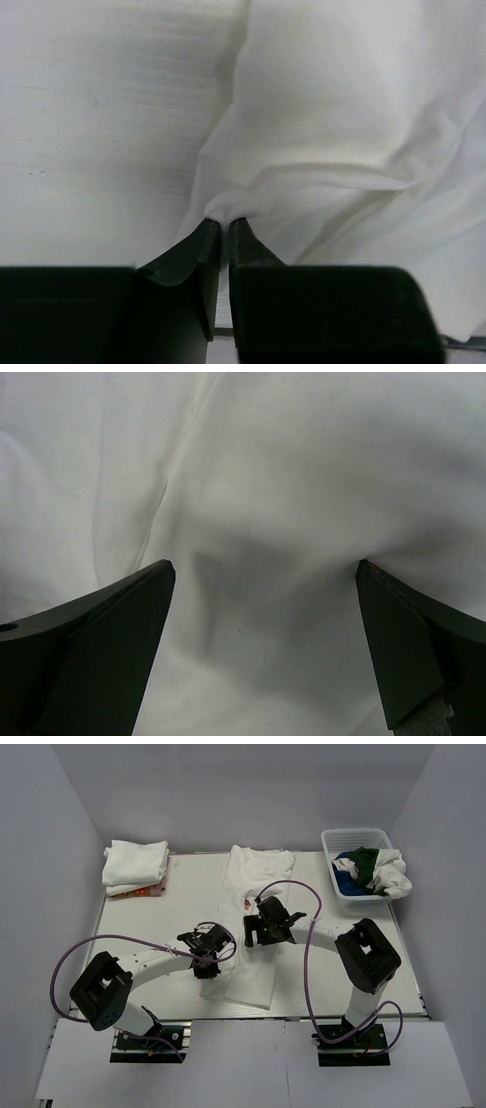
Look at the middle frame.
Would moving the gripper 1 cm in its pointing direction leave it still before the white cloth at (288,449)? yep
